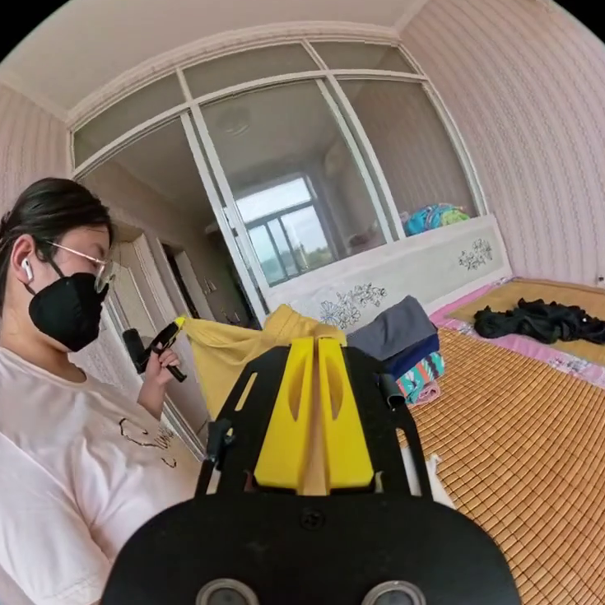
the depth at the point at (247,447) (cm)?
The depth is 6.1 centimetres.
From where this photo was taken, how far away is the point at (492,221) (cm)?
It's about 127.2 centimetres away.
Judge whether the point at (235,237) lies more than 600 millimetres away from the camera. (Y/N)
Y.
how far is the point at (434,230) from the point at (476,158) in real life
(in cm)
Around 83.6 centimetres.
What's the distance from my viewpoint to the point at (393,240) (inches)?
It's 47.0 inches away.
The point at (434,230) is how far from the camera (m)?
About 1.211 metres from the camera.
